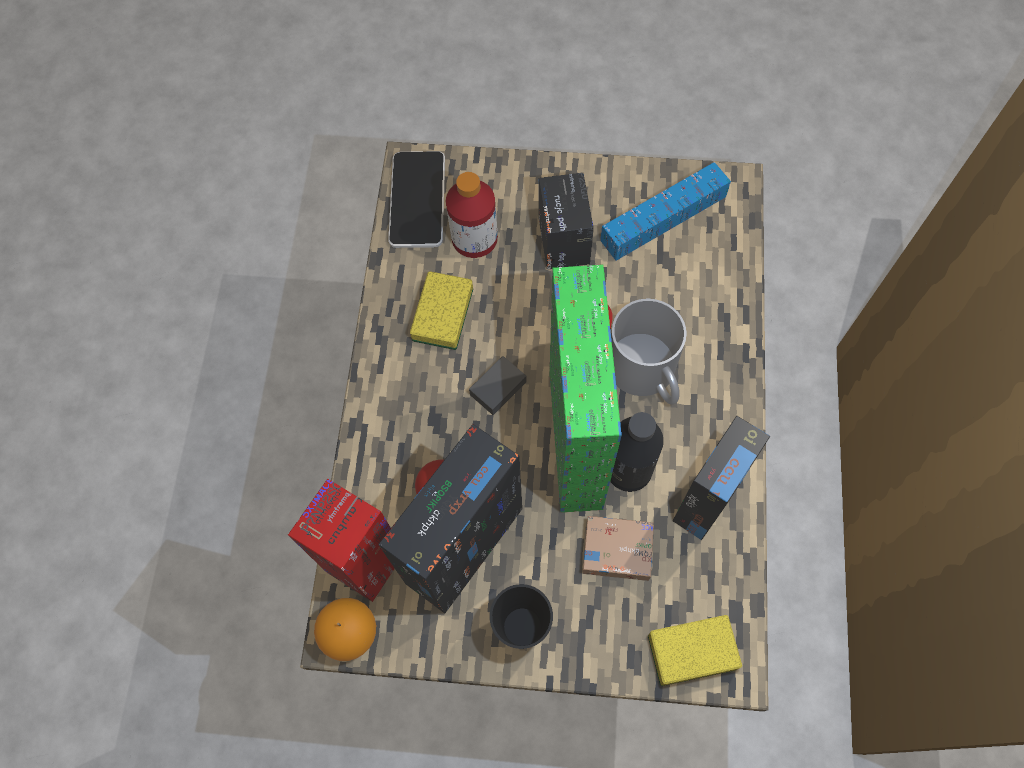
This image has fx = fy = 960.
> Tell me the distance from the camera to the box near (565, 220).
About 1.249 meters.
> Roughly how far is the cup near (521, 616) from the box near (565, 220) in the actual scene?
About 0.503 meters.
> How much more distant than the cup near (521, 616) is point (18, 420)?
About 0.784 meters.
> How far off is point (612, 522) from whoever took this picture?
About 1.169 meters.
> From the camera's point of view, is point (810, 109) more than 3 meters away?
No.
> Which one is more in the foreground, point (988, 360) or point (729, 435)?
Point (729, 435).
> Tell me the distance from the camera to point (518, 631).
About 1.146 meters.
